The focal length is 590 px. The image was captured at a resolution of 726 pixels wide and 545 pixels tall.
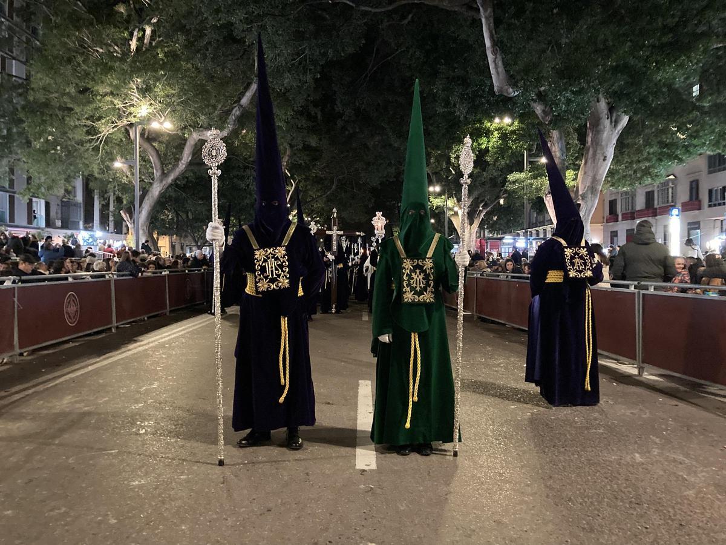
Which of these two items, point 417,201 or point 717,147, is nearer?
point 417,201

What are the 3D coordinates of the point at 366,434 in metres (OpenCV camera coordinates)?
(0.04, 1.48, 5.37)

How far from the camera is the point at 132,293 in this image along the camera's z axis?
13062 mm

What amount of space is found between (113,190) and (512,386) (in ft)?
100

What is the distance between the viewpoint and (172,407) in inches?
246

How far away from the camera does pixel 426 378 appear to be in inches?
192

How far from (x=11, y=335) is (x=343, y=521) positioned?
7.07 m

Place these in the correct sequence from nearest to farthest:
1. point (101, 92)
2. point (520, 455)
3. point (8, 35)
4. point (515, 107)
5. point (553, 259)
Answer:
point (520, 455) < point (553, 259) < point (515, 107) < point (101, 92) < point (8, 35)

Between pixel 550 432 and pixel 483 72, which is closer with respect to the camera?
pixel 550 432

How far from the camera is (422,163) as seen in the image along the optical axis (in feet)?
16.0

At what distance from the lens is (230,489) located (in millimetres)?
4062

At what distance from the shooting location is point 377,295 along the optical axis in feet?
16.2

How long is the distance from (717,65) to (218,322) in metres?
19.9

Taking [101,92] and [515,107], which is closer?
[515,107]

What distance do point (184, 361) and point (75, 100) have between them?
53.9 ft

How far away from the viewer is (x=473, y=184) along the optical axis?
1519 inches

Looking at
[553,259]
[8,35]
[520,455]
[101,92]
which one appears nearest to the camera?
[520,455]

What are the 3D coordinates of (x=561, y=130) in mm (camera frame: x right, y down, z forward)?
(6174, -4407, 18250)

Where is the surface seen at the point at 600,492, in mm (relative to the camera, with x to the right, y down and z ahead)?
(1655, 1532, 4094)

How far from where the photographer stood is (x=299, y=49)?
56.6 ft

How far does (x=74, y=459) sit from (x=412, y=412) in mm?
2722

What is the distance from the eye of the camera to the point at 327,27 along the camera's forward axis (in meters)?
17.2

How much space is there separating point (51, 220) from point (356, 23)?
159ft
